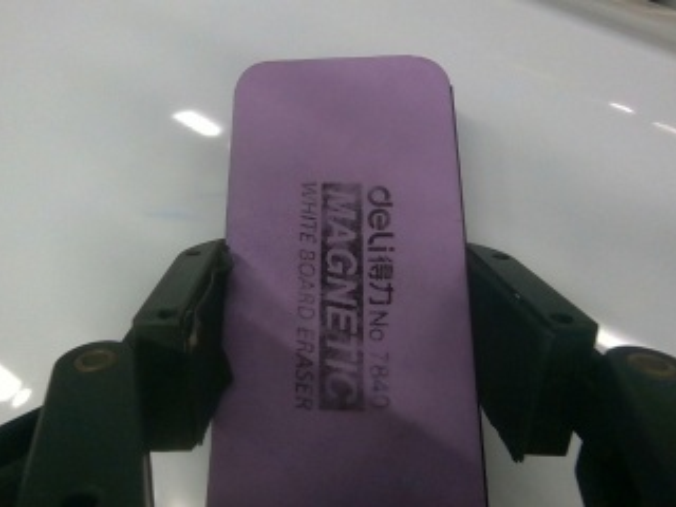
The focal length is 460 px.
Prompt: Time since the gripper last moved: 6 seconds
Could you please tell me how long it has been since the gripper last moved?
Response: 6 seconds

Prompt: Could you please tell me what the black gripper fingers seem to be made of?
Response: Probably plastic

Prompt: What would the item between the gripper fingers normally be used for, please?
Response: Wiping a whiteboard clean

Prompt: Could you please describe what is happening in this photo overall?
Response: A purple whiteboard eraser with dark printed text is positioned between the two black fingers of a gripper. Behind it is a glossy white surface with several bright light reflections.

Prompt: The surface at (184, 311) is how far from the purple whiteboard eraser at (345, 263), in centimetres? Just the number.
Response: 3.0

